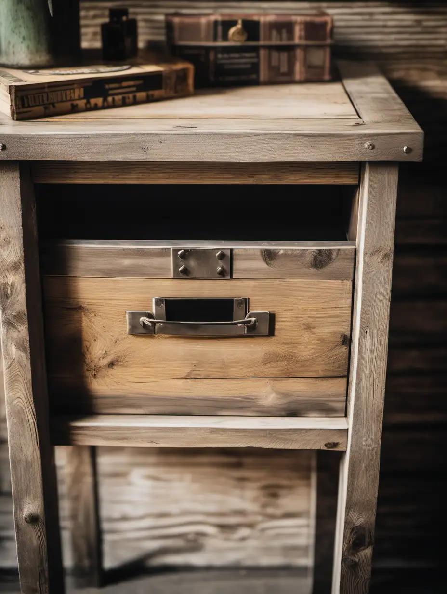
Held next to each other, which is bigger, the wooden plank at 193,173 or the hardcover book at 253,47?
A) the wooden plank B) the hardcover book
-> A)
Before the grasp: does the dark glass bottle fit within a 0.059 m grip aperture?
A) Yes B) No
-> A)
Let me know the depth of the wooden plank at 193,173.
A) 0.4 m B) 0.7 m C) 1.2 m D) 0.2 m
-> C)
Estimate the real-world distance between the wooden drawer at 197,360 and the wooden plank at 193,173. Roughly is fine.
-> 0.2 m
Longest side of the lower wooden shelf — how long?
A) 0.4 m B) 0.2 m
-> A)
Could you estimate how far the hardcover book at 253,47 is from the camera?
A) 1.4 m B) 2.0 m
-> A)
